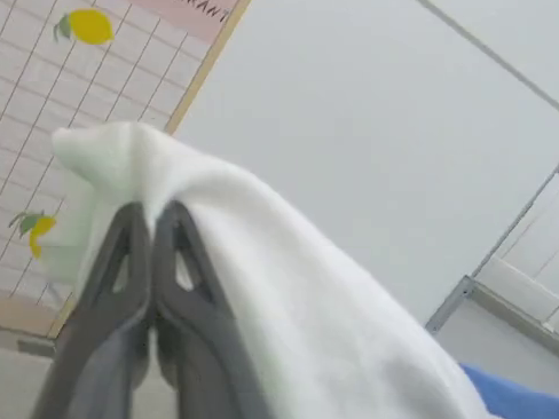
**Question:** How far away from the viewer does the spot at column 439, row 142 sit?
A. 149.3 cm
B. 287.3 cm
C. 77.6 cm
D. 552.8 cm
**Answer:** A.

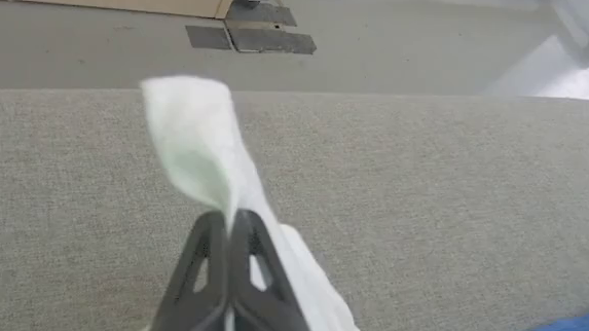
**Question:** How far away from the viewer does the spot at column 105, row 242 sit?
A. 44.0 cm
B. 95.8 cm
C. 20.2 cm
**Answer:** C.

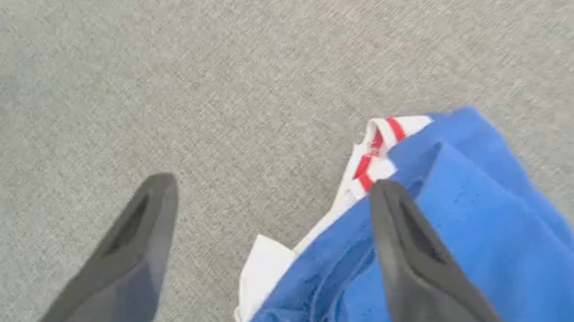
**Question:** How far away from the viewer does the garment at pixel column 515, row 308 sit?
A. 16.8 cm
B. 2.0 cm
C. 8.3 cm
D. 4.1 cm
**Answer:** A.

